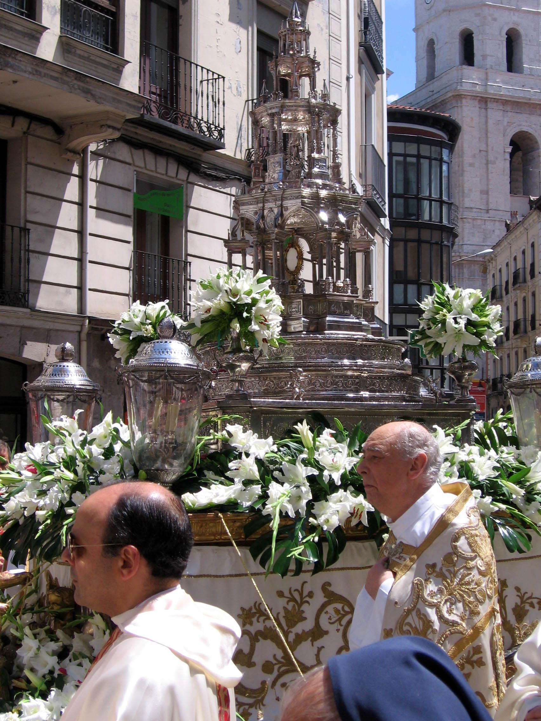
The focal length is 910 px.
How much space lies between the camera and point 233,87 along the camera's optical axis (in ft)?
48.0

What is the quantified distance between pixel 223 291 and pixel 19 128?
7.55 metres

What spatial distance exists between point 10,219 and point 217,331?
7.33m

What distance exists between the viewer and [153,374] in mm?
4121

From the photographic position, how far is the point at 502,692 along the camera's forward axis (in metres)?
2.97

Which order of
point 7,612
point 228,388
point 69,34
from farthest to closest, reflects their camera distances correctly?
point 69,34, point 228,388, point 7,612

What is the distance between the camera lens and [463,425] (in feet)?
17.1

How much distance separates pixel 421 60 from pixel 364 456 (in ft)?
182

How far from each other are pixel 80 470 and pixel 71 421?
493 millimetres

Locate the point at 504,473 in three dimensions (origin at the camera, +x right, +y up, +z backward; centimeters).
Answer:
(118, -57, -462)

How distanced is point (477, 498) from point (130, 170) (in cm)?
971

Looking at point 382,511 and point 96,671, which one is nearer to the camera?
point 96,671

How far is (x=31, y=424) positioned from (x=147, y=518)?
147 inches

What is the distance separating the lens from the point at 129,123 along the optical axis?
41.7ft

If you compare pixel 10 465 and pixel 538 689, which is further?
pixel 10 465

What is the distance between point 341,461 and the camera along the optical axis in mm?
4125

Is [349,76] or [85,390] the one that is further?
[349,76]

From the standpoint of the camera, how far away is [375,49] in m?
20.2

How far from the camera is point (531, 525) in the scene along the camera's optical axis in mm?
4426

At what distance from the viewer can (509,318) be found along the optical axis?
45.0 metres

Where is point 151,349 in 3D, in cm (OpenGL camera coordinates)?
(-55, 5, -420)

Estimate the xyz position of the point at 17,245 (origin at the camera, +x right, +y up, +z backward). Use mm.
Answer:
(-3148, 1430, -11383)

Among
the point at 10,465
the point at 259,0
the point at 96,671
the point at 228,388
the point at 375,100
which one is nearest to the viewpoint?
the point at 96,671
